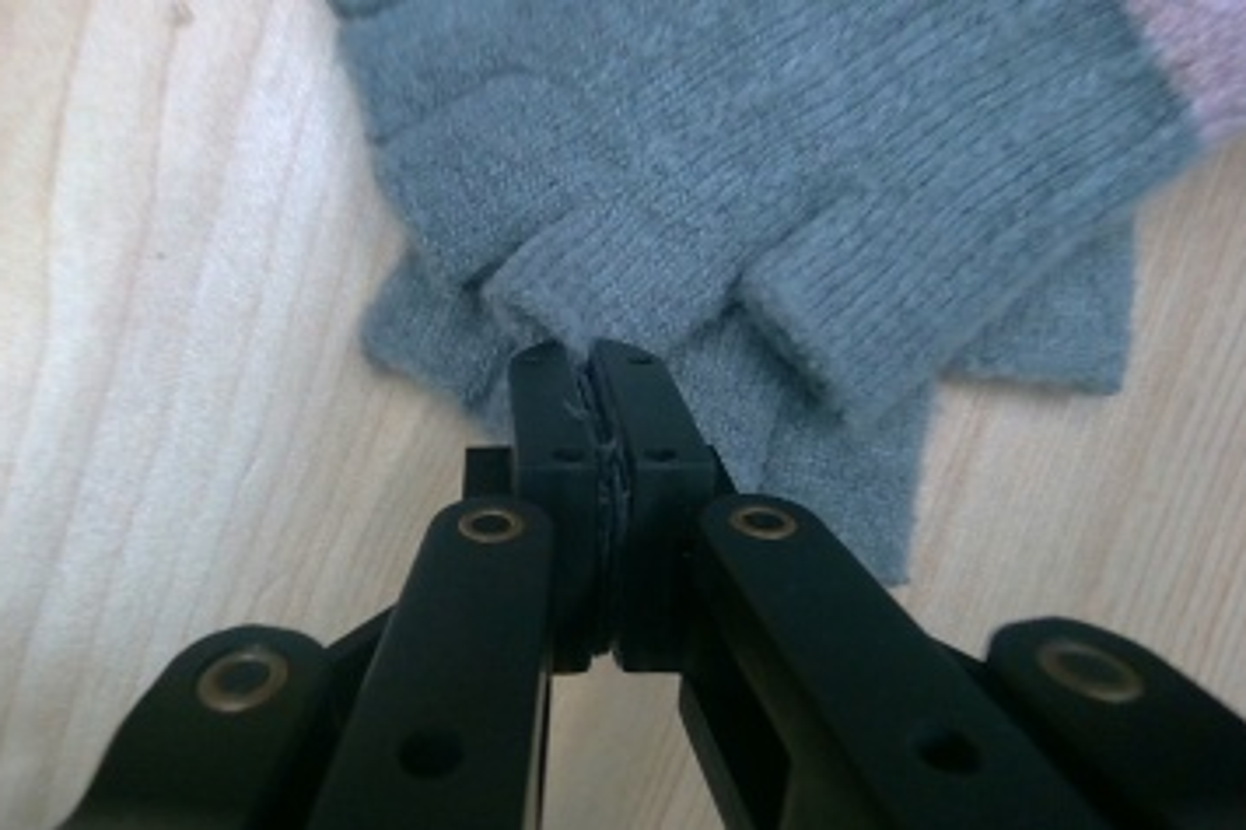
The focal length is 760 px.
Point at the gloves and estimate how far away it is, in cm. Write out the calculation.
Position in the image: (764, 159)
Edge pixels: (386, 290), (1128, 290)
Apparent size = 1128 − 386 = 742 px
Actual size ≈ 11.9 cm
Depth = focal length × actual size / apparent size = 760 × 11.9 / 742 = 12.2 cm
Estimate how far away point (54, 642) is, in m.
0.122
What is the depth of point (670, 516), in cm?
8.4
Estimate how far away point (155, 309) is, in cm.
12.4
